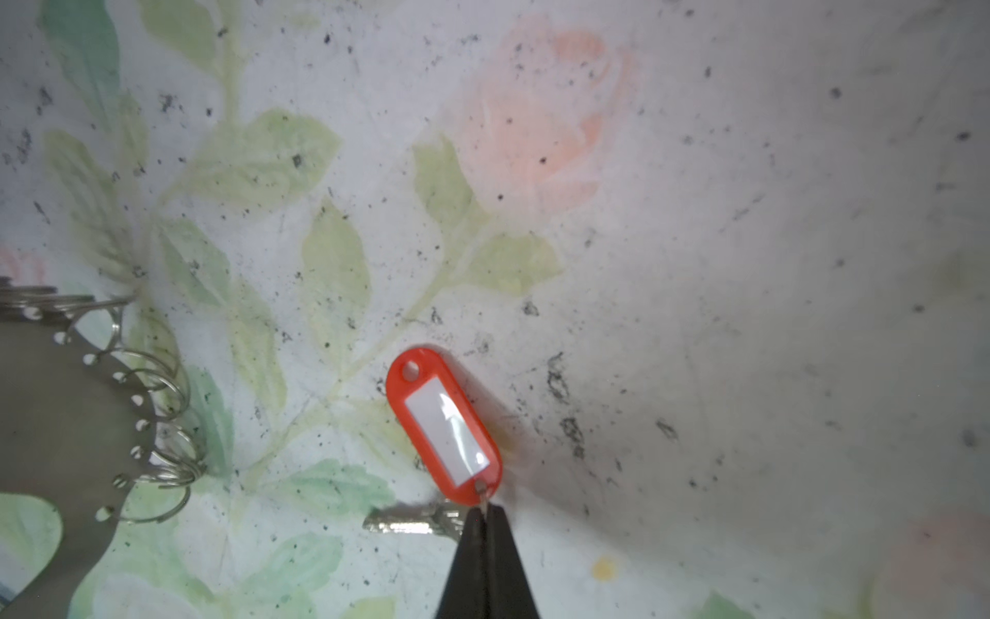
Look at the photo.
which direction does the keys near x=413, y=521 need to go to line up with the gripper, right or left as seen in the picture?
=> right
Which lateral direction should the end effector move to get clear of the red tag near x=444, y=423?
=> right
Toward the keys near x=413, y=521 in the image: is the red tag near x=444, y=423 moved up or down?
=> down
